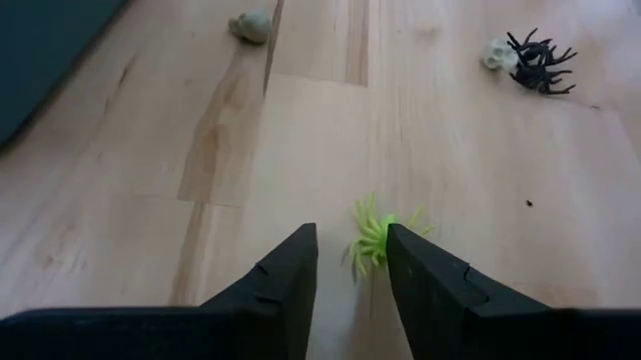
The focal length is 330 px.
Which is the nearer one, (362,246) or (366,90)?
(362,246)

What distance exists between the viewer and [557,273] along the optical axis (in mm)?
114

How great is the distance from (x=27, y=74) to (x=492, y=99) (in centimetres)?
17.5

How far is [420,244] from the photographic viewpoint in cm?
9.0

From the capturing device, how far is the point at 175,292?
0.305 feet

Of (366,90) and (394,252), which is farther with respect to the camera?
(366,90)

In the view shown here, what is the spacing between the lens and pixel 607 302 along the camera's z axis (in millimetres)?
112

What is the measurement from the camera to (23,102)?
102 millimetres

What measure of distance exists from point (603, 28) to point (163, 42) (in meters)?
0.228

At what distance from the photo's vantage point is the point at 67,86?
11.4 centimetres

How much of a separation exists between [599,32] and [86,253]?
0.258 m

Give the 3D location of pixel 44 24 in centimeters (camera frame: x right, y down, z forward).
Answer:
(-9.1, -5.2, 10.5)

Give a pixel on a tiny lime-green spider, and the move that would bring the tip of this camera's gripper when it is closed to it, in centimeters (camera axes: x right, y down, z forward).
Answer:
[373,237], offset (0.7, -0.1, 0.0)

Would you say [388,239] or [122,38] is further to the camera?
[122,38]

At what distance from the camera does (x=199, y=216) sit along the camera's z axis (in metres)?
0.103

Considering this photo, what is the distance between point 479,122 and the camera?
0.449 feet

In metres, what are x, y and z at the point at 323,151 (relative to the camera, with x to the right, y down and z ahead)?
(0.000, -0.012, 0.120)

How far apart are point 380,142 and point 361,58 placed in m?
0.043
